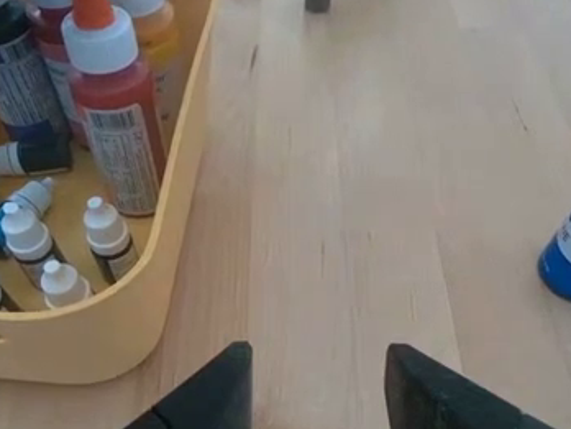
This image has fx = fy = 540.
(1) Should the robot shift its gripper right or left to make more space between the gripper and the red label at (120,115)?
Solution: right
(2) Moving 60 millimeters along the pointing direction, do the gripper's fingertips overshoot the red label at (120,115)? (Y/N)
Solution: N
